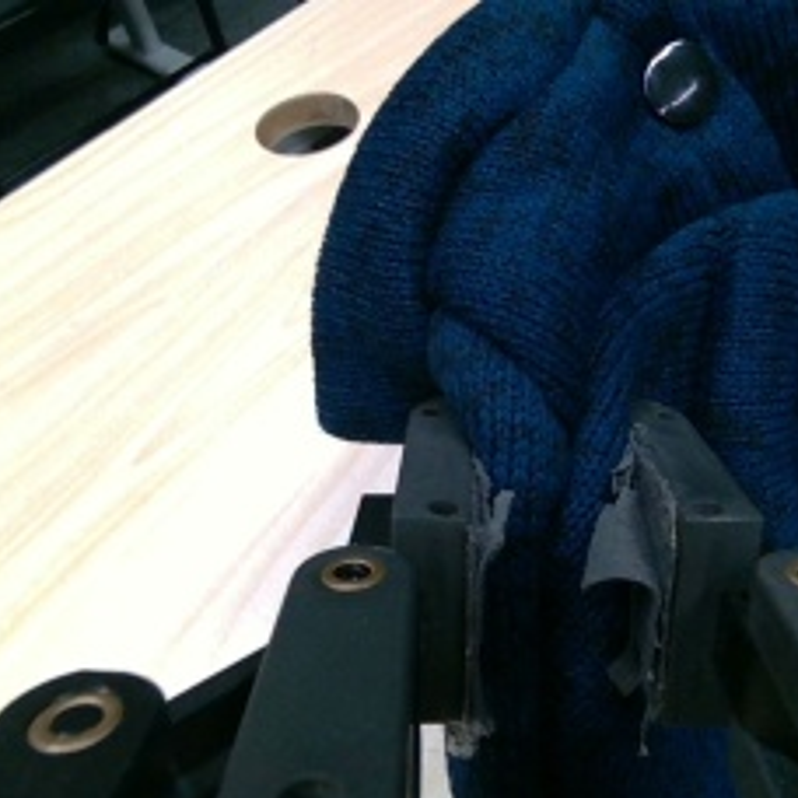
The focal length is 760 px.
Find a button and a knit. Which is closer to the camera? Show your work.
Button: pixel (680, 78), depth ≈ 12.1 cm
Knit: pixel (547, 509), depth ≈ 8.8 cm
Depths: 8.8 < 12.1
Closer to the camera: knit
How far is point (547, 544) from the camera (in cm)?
8.8
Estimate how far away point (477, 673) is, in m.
0.081
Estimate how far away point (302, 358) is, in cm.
27.8
